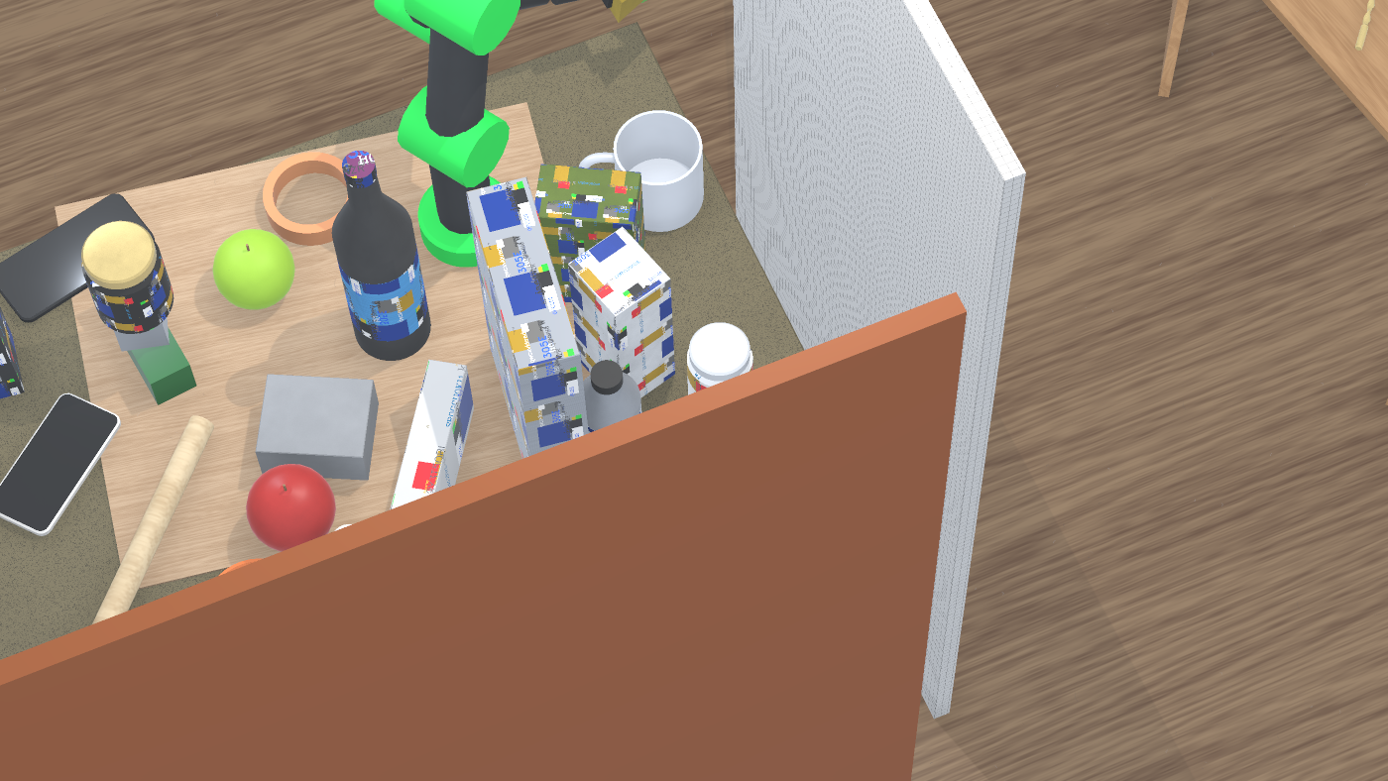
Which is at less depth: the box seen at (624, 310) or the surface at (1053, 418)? box seen at (624, 310)
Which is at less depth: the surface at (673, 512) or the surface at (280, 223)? surface at (673, 512)
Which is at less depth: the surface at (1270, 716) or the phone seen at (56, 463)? phone seen at (56, 463)
